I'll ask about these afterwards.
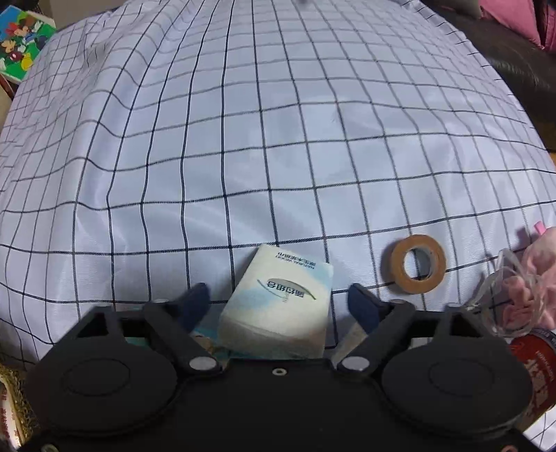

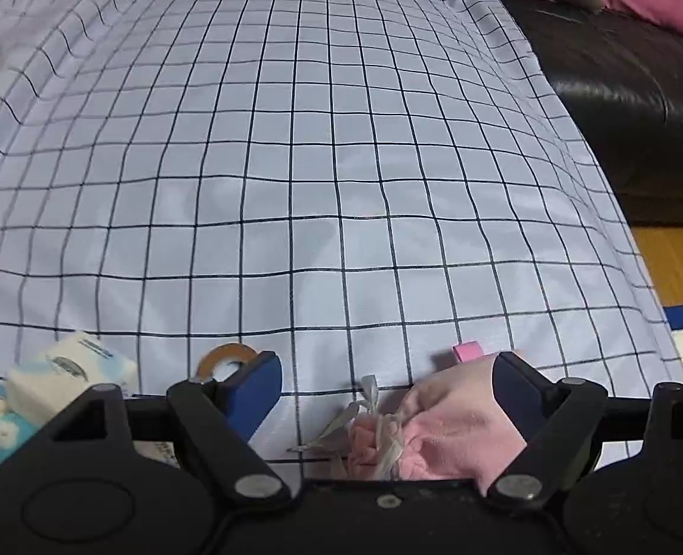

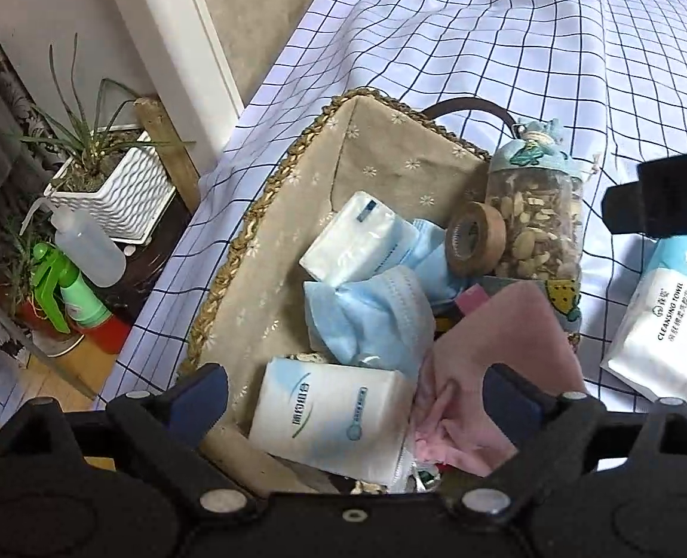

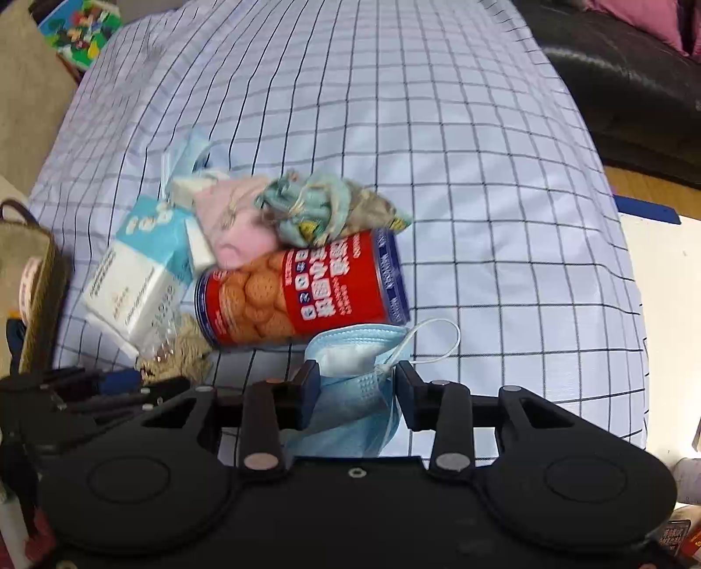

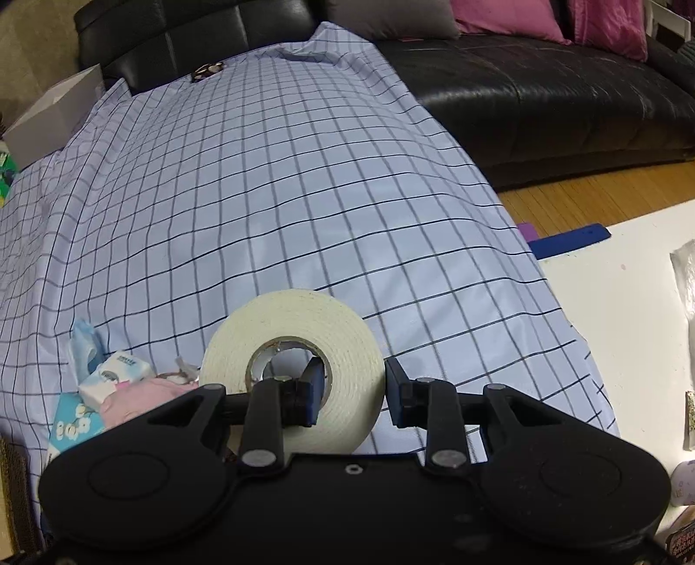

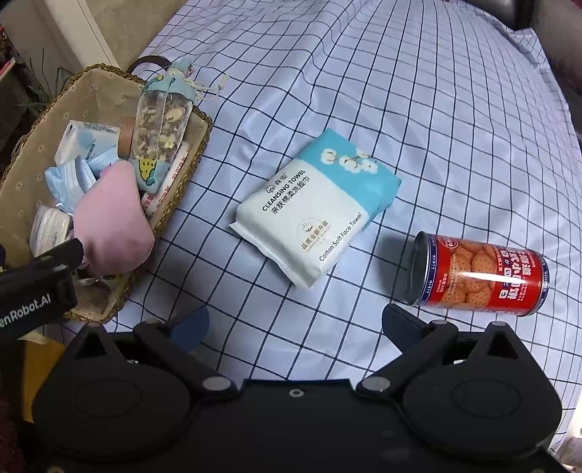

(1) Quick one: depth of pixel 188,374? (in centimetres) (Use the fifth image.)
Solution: 24.7 cm
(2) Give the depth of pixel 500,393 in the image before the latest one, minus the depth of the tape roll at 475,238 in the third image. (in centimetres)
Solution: -15.9 cm
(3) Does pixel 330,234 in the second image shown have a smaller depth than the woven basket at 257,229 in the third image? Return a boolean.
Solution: false
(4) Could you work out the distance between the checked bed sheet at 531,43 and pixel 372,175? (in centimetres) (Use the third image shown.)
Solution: 31.1 cm
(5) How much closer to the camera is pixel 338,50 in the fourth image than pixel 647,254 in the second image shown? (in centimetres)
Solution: 43.1 cm
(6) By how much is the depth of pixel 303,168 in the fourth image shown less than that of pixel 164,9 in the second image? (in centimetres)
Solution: 13.3 cm
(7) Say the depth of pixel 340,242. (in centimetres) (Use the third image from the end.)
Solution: 22.1 cm
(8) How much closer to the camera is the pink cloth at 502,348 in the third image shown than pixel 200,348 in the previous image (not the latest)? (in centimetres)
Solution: 8.7 cm
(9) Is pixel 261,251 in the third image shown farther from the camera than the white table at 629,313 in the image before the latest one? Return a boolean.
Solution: false
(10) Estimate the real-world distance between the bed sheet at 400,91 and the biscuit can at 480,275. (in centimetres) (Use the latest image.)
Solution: 28.0 cm
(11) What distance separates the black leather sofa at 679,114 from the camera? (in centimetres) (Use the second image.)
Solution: 55.2 cm
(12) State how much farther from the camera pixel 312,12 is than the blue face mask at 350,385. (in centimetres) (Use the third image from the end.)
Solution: 29.6 cm
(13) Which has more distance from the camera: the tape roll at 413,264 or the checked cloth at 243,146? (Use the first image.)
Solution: the checked cloth
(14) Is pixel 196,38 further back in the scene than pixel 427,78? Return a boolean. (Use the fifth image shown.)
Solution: true
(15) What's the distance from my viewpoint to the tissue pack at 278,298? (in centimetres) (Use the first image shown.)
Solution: 13.1 cm
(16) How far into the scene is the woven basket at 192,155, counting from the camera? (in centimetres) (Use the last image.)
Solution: 23.6 cm
